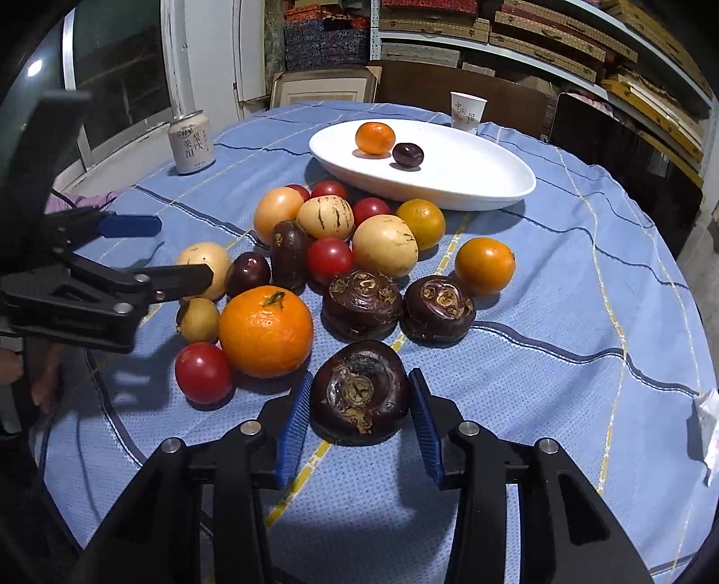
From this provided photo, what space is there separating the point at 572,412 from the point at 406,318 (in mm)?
112

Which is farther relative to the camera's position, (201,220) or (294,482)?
(201,220)

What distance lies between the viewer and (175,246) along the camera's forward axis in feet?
0.672

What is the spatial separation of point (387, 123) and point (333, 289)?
1.075ft

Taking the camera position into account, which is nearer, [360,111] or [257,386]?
[257,386]

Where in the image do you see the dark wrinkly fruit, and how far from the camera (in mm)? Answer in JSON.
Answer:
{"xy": [360, 392], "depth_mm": 110}

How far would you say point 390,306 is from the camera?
14.2 cm

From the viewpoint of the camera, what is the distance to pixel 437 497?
0.094m

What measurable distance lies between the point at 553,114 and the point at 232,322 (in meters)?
1.462

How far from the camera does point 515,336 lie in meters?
0.150

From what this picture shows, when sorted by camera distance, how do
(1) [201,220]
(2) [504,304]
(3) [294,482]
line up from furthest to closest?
(1) [201,220]
(2) [504,304]
(3) [294,482]

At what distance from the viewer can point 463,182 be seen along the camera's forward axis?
26.6cm

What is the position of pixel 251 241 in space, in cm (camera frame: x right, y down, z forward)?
(-8.8, -5.2, 20.5)

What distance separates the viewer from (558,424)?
0.356 ft

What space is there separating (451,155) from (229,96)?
57.66 inches

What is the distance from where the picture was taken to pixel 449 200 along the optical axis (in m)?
0.195

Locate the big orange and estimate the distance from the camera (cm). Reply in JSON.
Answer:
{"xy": [266, 330], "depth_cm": 11.0}

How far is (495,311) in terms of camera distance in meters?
0.162

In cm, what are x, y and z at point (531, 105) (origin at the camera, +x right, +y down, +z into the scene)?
(77.8, -91.8, 83.2)
